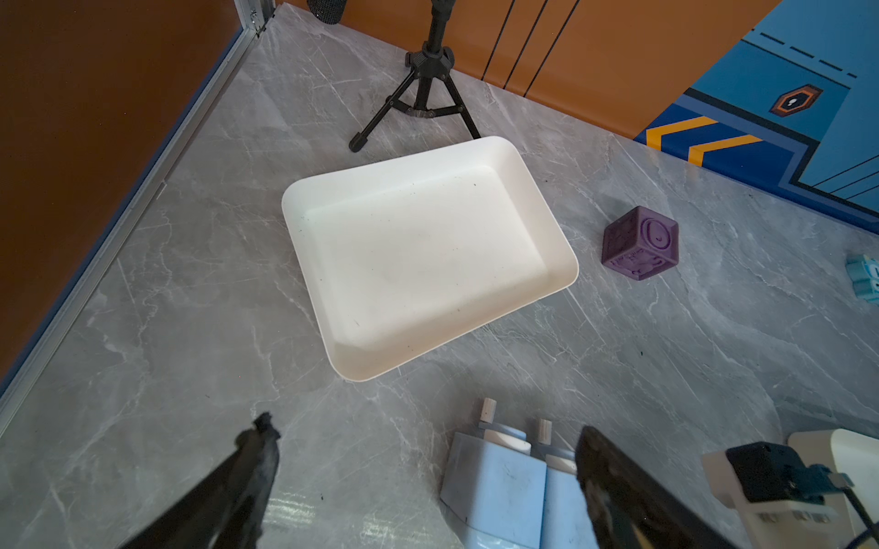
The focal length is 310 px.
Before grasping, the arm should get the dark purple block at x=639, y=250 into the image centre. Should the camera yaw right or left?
right

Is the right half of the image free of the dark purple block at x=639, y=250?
no

